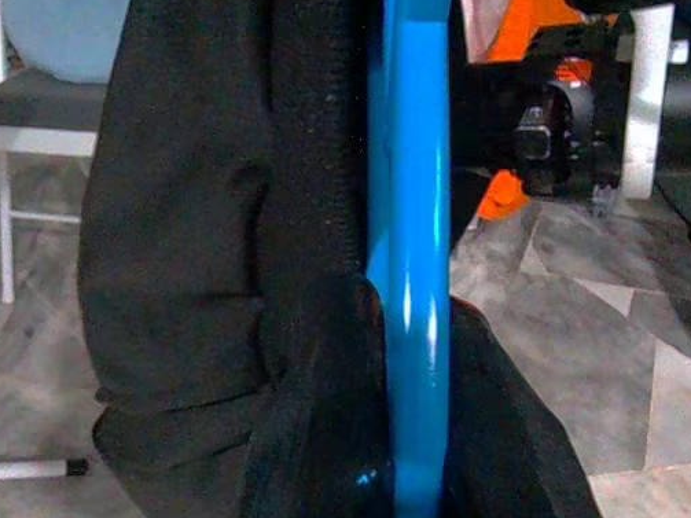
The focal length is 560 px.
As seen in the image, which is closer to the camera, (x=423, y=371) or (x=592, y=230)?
(x=423, y=371)

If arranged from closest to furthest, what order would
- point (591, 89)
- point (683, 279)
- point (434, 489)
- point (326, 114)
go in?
point (434, 489), point (326, 114), point (591, 89), point (683, 279)

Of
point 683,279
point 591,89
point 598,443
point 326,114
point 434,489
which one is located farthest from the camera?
point 683,279

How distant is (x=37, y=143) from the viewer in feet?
2.93

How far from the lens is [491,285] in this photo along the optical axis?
122.6cm

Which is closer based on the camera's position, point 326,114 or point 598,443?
point 326,114

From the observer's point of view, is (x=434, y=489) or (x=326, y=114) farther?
(x=326, y=114)

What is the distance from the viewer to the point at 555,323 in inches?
44.82

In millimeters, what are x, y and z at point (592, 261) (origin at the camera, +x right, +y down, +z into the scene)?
(569, 6, 1278)

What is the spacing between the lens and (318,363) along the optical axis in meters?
0.07

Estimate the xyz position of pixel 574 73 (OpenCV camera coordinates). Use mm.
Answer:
(81, -65, 197)

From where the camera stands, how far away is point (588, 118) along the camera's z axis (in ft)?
0.66

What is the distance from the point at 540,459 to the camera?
2.40 inches

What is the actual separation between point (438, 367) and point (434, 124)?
0.03 m

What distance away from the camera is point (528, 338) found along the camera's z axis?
1110 mm

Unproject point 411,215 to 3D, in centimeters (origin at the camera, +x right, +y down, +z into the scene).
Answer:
(0.8, -0.5, 6.5)

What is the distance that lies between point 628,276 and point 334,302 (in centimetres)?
132.3

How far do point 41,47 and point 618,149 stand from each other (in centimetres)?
107.8

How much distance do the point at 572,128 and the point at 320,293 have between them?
0.503ft

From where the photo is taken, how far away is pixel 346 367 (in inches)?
2.71

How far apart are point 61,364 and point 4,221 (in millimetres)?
306

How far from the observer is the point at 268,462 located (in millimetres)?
65

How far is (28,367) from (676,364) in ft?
3.95
